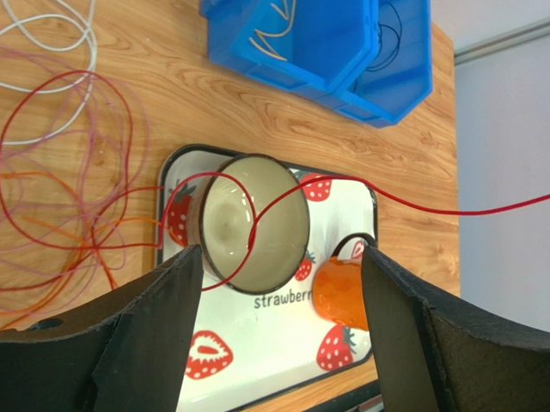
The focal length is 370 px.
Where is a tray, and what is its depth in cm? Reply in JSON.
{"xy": [261, 338], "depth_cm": 41.7}
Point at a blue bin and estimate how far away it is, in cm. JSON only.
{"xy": [327, 46], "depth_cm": 44.0}
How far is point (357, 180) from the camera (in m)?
0.539
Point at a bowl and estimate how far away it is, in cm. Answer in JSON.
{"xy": [221, 218], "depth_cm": 37.6}
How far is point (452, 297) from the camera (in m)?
0.094
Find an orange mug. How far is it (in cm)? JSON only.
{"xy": [338, 282], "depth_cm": 45.3}
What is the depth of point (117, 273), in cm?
31.5
